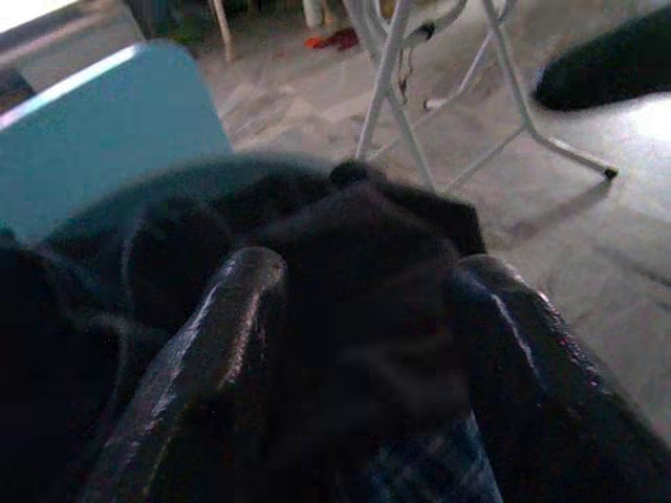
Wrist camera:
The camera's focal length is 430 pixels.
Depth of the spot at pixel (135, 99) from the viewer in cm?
about 39.2 cm

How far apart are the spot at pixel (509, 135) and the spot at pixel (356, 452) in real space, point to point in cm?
about 101.5 cm

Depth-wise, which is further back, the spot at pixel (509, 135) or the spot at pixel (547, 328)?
the spot at pixel (509, 135)

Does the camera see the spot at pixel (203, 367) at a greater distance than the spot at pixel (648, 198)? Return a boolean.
false

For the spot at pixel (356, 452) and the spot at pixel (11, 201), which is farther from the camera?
the spot at pixel (11, 201)

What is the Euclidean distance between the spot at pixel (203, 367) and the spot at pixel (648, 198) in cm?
about 117.2 cm

